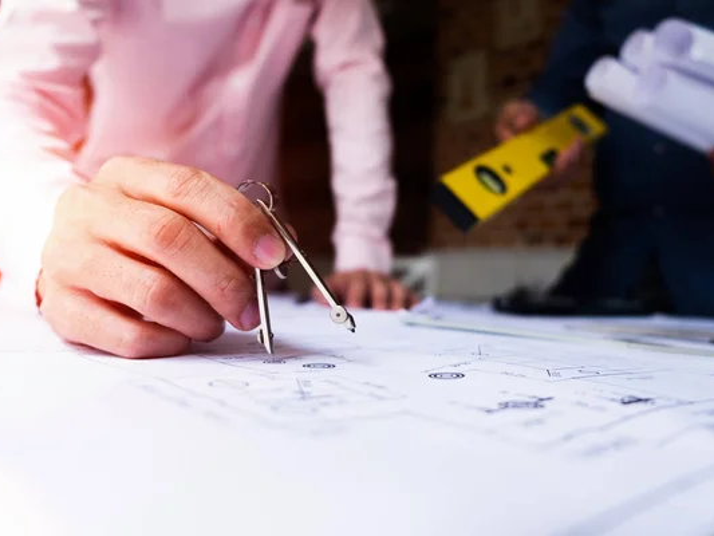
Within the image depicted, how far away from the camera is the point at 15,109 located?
0.56 metres

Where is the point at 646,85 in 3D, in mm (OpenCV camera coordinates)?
(314, -199, 729)

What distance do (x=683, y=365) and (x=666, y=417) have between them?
180 mm

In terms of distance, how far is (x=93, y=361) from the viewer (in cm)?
38

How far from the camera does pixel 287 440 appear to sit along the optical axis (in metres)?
0.24

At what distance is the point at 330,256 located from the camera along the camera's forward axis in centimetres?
424

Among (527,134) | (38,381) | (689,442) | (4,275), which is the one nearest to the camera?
(689,442)

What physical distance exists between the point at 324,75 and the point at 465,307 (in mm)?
420

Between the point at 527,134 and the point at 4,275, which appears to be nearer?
the point at 4,275

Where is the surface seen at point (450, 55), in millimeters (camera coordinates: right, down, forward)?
(443, -1003, 3177)

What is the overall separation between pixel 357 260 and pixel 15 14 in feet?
1.66

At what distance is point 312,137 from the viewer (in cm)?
442

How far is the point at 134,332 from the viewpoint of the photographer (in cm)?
39

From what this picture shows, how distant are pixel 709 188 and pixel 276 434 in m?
0.95

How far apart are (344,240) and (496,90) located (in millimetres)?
2161

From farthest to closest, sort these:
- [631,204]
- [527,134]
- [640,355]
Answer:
[631,204] → [527,134] → [640,355]

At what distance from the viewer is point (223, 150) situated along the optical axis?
92cm

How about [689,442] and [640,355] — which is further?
[640,355]

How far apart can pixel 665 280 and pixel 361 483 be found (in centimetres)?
95

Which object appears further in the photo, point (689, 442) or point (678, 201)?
point (678, 201)

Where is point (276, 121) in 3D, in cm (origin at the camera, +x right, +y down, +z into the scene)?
(-13, -24, 109)

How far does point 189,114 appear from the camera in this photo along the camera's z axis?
88 cm

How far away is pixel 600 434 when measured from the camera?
0.84 feet
